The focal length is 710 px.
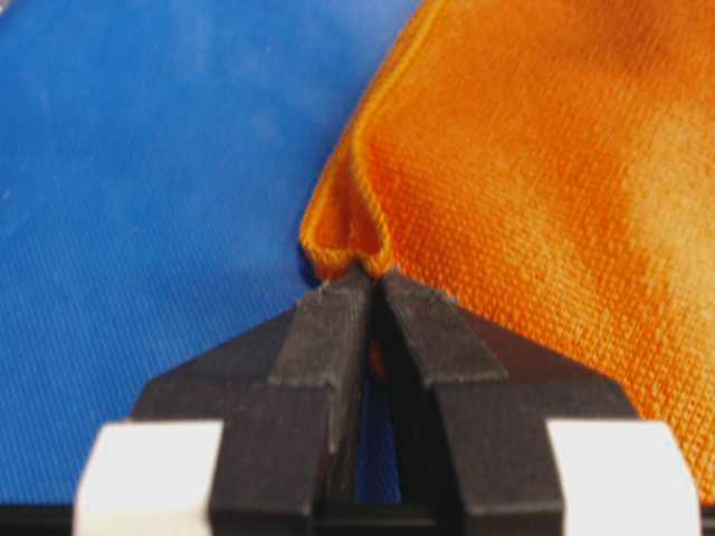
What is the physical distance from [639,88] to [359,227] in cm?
7.6

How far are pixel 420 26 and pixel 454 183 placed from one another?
4.6 cm

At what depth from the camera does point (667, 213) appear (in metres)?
0.16

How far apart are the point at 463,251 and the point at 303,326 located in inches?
2.57

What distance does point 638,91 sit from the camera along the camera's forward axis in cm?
17.2

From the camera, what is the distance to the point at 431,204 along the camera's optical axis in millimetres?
163

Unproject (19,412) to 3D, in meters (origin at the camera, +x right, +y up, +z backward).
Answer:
(-0.067, -0.031, -0.147)

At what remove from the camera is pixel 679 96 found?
0.17 meters

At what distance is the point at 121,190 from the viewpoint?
0.17m

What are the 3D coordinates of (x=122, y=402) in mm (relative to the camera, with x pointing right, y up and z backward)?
(-50, -31, -159)

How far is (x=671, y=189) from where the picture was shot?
163 millimetres

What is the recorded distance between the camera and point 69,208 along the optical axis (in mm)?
165

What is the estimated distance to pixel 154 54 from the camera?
0.18 meters

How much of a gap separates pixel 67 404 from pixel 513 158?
0.11m

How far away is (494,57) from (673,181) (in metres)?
0.05

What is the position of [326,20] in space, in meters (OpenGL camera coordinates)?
(-0.005, 0.062, -0.182)

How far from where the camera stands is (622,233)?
159mm

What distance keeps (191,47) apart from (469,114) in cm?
7.2
